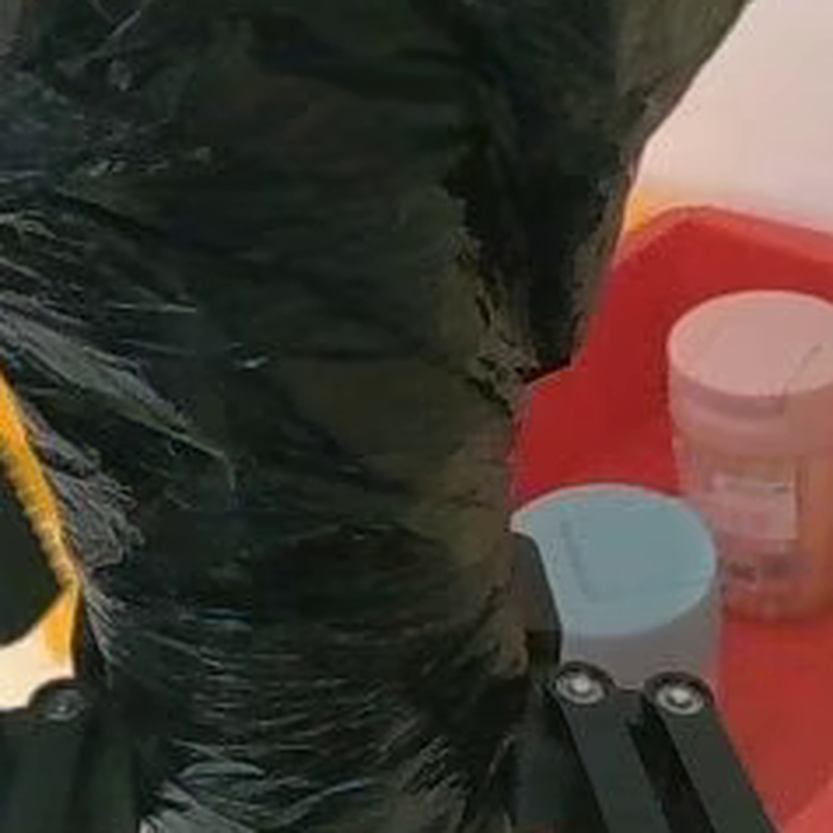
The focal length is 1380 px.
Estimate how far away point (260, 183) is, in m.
0.087
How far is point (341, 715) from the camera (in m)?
0.132
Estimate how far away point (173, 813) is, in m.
0.145
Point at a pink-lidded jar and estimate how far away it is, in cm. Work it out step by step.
Pixel: (768, 365)
Edge pixels: (768, 292), (768, 617)
Size in pixels = 617 - 292 = 325 px
Actual size ≈ 9.1 cm
Depth = focal length × actual size / size in pixels = 1380 × 9.1 / 325 = 38.6 cm
